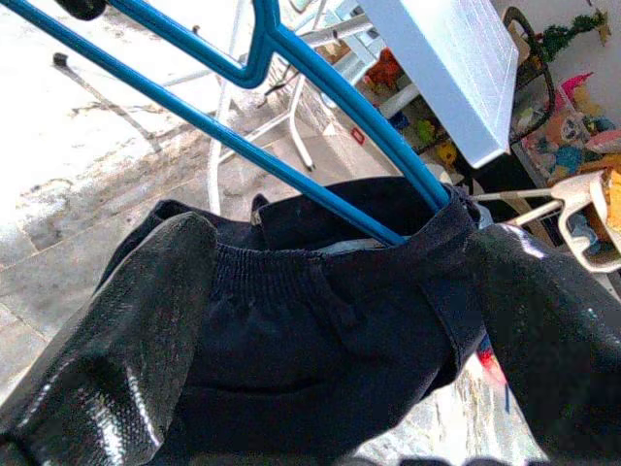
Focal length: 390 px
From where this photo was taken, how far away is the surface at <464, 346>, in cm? 16.4
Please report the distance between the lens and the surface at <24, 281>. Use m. 0.752
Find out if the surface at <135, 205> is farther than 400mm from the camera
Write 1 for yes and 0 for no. 1
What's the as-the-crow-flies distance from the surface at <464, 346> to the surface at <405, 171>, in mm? 76
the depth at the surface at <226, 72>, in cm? 15.8
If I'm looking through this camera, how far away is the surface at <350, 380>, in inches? 6.5
